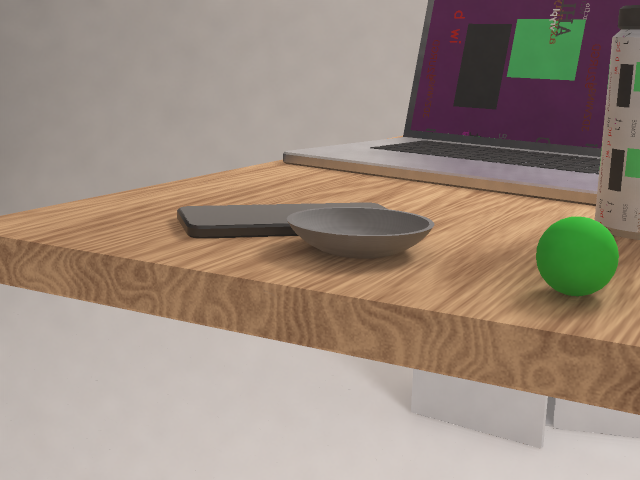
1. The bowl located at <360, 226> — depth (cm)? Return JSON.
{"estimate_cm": 56.1}
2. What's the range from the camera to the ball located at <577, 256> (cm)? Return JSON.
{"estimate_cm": 42.7}
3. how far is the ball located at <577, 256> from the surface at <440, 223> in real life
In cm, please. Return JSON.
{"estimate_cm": 19.9}
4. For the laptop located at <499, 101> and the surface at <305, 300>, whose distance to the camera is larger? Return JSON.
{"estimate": "laptop located at <499, 101>"}
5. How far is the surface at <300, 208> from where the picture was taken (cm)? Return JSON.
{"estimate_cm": 61.6}
